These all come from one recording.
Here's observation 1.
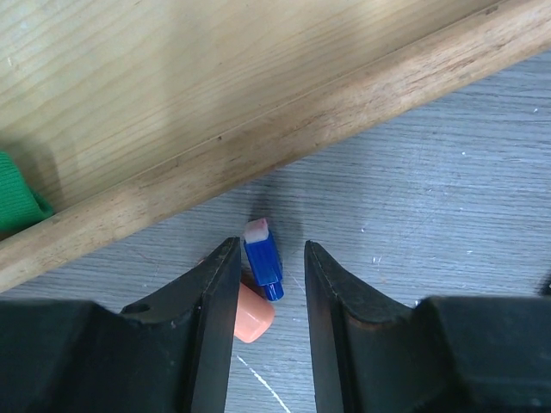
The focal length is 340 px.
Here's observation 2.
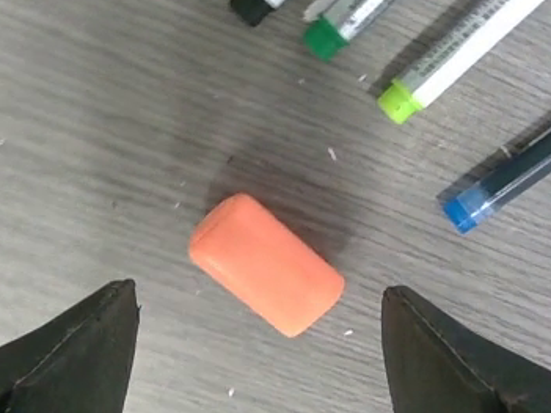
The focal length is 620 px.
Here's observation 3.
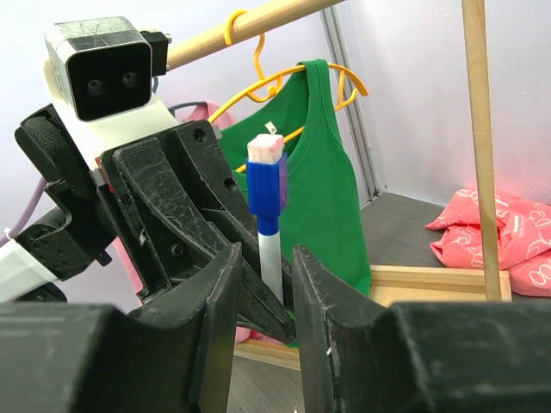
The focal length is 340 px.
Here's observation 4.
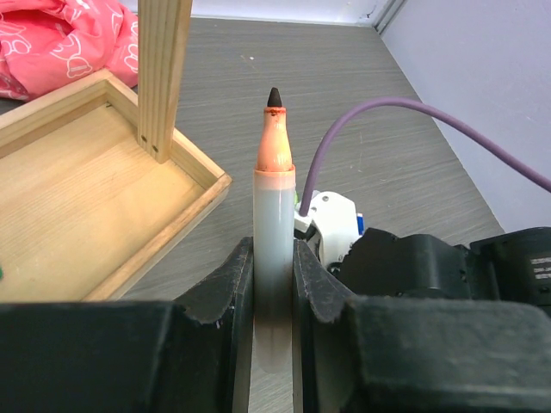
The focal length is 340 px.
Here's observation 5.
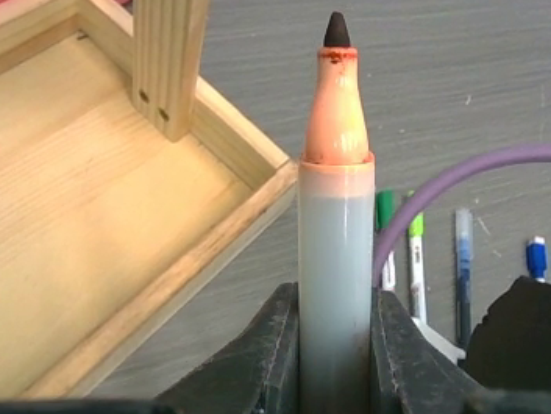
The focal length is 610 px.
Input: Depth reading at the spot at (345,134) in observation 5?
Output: It's about 108 millimeters away.
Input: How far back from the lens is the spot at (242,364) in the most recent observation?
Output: The depth is 95 millimeters.
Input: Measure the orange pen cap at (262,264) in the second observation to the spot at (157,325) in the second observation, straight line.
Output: It comes to 48 millimeters.
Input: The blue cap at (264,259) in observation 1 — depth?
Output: Close to 157 millimeters.
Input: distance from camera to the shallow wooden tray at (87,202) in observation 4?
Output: The camera is 414 millimeters from the shallow wooden tray at (87,202) in observation 4.
